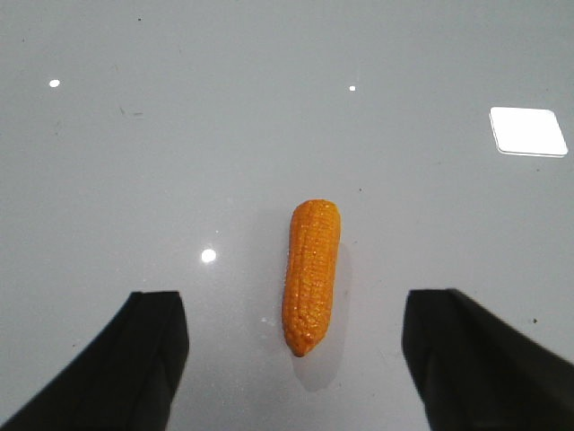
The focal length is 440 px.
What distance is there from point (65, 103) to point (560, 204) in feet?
1.832

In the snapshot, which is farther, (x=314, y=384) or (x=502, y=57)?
(x=502, y=57)

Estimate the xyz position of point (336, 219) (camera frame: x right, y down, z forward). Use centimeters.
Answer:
(4.5, 1.2, 37.6)

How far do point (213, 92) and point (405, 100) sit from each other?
0.772ft

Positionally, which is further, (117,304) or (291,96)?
(291,96)

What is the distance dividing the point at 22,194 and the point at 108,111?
5.48 inches

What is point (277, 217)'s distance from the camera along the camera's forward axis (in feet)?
1.404

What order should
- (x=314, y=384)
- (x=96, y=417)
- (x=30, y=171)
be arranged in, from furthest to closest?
(x=30, y=171) → (x=314, y=384) → (x=96, y=417)

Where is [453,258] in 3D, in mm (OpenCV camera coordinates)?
(151, 47, 396)

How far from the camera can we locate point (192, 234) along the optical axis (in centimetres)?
41.8

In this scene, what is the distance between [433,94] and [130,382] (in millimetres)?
529

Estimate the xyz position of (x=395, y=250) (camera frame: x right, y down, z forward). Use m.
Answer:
(0.102, 0.042, 0.402)

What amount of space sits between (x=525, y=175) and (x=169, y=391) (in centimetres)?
45.3

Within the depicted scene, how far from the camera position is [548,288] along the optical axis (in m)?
0.376

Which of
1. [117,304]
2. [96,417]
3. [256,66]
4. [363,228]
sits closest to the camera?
[96,417]

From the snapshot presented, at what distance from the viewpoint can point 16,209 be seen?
17.29 inches

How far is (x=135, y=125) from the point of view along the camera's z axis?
51.5cm

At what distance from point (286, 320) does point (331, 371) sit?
53 millimetres

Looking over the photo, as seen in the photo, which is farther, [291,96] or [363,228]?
[291,96]

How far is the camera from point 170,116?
524 mm

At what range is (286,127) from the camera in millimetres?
507

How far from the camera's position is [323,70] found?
1.879 ft

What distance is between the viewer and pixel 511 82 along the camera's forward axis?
549 mm
